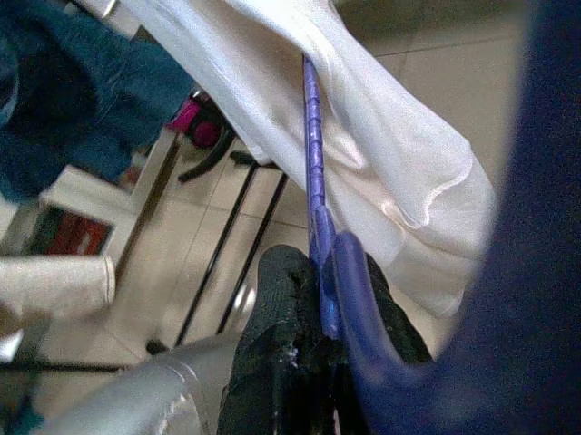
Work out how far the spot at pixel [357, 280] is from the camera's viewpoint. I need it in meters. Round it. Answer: roughly 0.07m
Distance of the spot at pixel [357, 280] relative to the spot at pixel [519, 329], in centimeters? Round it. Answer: roughly 3cm
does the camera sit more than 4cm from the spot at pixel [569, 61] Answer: yes
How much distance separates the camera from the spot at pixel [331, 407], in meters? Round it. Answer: roughly 0.06m
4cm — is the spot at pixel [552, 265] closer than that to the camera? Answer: no
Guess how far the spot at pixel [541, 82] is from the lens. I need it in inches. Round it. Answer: roughly 3in
